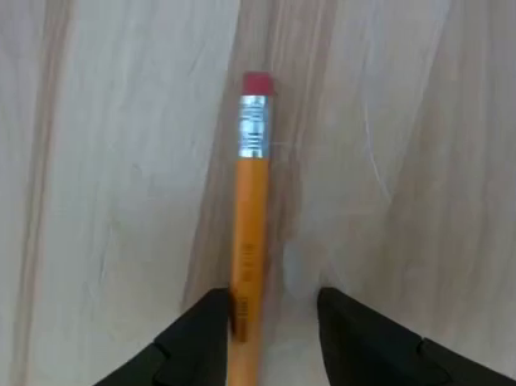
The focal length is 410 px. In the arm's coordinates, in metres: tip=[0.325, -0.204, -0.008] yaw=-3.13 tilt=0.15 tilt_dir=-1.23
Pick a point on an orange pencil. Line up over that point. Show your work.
Orange pencil: at (251, 239)
Where the gripper would land: (268, 301)
Offset right in the picture ≈ -0.005 m
Offset up in the picture ≈ 0.019 m
Picture right, in the arm's axes = (cos(yaw), sin(yaw)) = (cos(-3.13), sin(-3.13)) = (-1.000, -0.012)
Picture up, in the arm's axes = (-sin(yaw), cos(yaw)) = (0.012, -1.000)
Move = offset right × picture right + offset up × picture up = -0.005 × (-1.000, -0.012) + 0.019 × (0.012, -1.000) = (0.005, -0.019) m
Target = tip + move = (0.325, -0.204) + (0.005, -0.019) = (0.330, -0.223) m
Distance to move = √(0.005² + (-0.019)²) = 0.01965 m
Already lined up (within 0.02 m)? 0.01965 < 0.02, so yes
